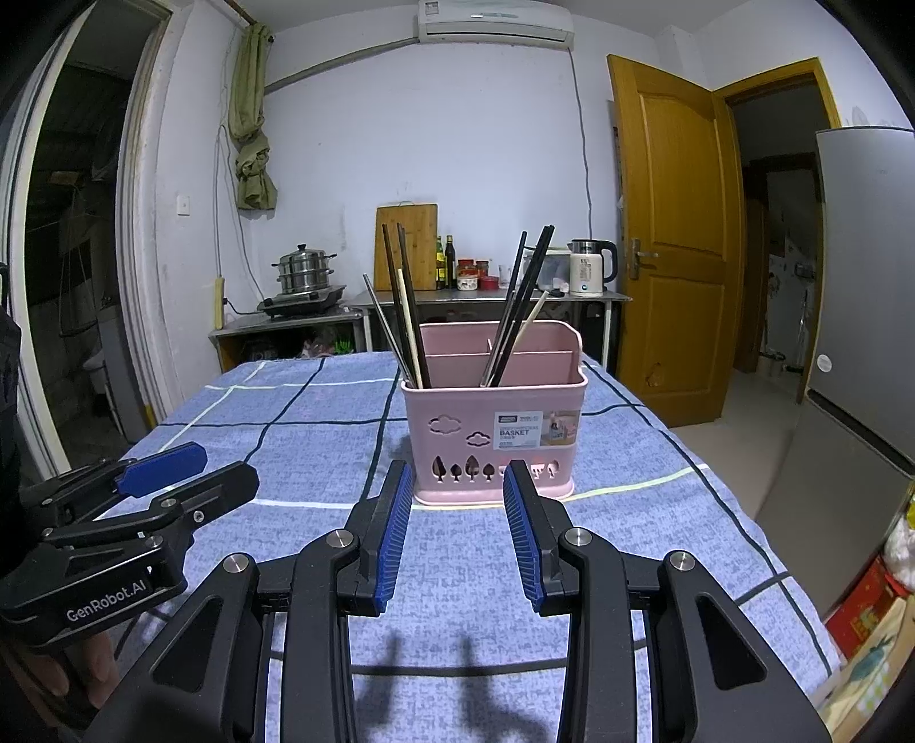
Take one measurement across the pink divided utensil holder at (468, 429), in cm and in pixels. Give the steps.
True size ≈ 13.7 cm
Opposite edges: (407, 415), (581, 409)
Size in pixels = √((581 − 407)² + (415 − 409)²) = 174 px
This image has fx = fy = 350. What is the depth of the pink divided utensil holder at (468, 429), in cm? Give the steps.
Distance from the camera = focal length × true size ÷ size in pixels = 350 × 13.7 ÷ 174 = 27.6 cm
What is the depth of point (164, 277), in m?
0.966
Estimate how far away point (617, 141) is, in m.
1.447
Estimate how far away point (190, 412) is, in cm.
47.7
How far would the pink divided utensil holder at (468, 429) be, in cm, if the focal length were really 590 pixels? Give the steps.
Distance from the camera = focal length × true size ÷ size in pixels = 590 × 13.7 ÷ 174 = 46.5 cm
